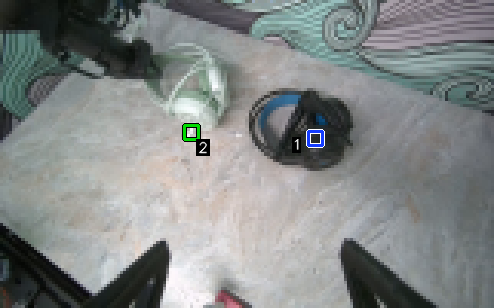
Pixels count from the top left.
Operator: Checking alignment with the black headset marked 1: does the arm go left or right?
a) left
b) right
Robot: b) right
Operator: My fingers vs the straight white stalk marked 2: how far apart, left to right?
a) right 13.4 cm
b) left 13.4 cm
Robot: b) left 13.4 cm
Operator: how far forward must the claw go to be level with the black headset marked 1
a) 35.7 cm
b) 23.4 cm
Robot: b) 23.4 cm
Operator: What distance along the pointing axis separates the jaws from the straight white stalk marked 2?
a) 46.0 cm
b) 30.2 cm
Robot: b) 30.2 cm
